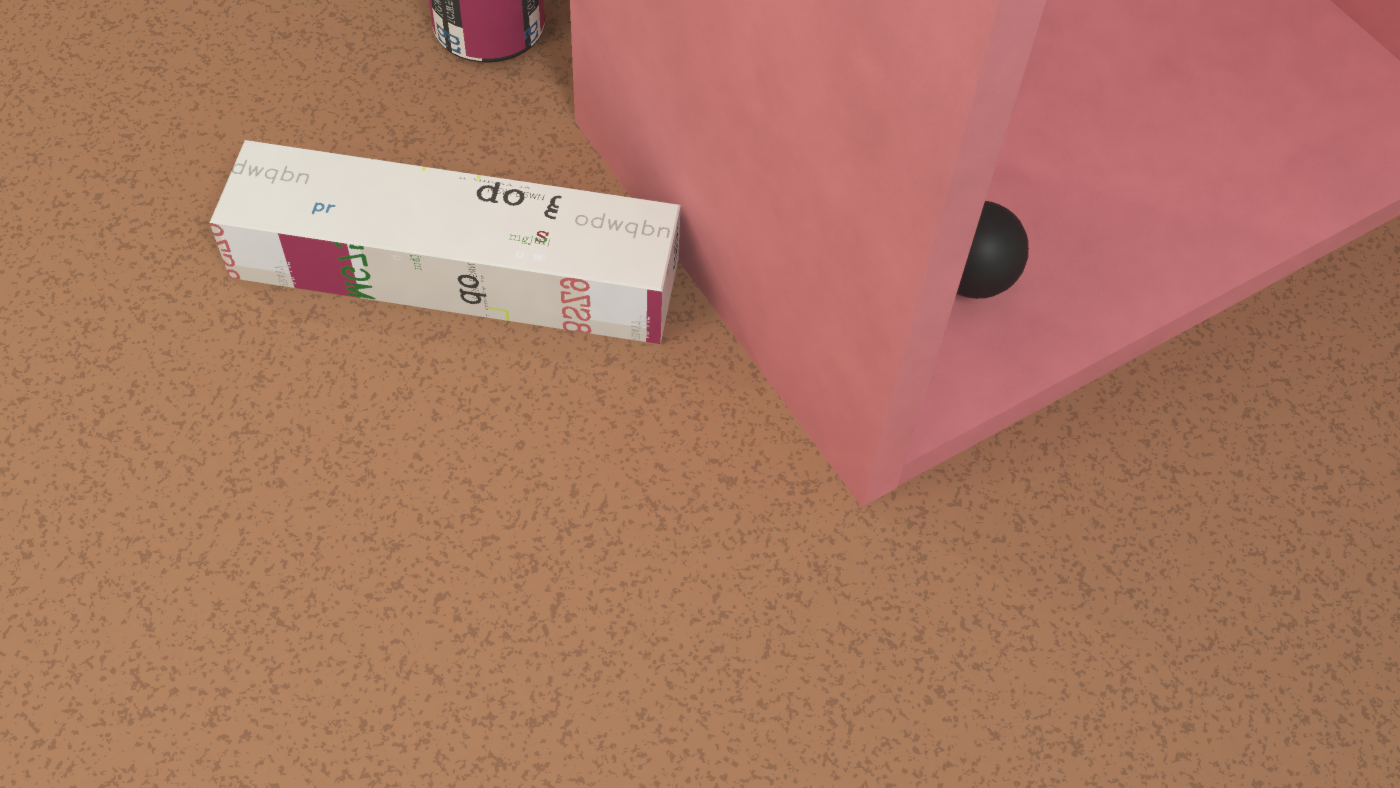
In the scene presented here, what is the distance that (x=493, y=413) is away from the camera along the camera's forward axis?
1.998 ft

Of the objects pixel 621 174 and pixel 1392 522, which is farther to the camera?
pixel 621 174

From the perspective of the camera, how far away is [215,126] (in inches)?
26.96

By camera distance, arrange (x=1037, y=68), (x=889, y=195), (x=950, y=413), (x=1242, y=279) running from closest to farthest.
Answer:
(x=889, y=195)
(x=950, y=413)
(x=1242, y=279)
(x=1037, y=68)

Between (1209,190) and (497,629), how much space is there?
0.362 metres

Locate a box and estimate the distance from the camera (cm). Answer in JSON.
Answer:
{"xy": [449, 241], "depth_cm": 60.7}

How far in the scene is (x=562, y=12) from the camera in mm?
733

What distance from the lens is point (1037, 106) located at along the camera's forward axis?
689 mm

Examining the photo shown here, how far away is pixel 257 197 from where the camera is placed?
61.5cm

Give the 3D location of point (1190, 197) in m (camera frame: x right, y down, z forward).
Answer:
(0.214, -0.086, 0.663)

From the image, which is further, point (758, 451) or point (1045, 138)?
point (1045, 138)

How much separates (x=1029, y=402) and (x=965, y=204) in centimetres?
18.1

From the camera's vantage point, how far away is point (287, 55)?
2.330 ft

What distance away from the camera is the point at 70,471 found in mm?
587

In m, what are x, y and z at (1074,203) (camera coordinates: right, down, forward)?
(0.163, -0.083, 0.659)

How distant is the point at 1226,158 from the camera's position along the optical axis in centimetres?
67.6

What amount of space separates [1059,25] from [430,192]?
1.019 feet

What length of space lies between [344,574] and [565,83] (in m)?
0.264
